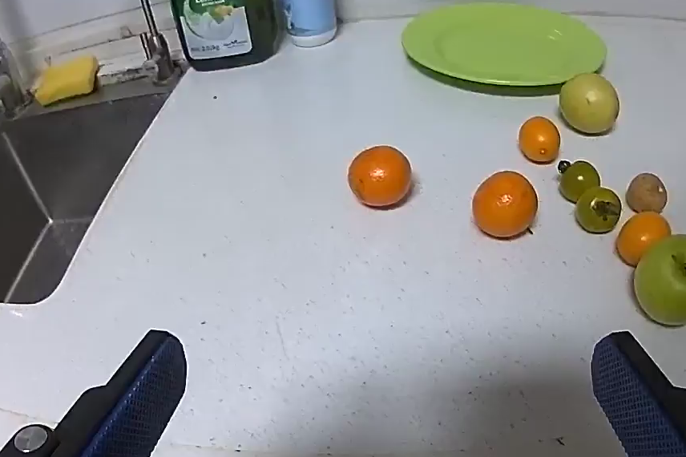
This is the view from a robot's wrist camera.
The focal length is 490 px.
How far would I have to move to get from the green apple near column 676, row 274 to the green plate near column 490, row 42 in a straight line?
37.6cm
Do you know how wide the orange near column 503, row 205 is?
4.0cm
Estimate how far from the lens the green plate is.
52.7cm
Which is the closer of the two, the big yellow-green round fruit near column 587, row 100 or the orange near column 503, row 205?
the orange
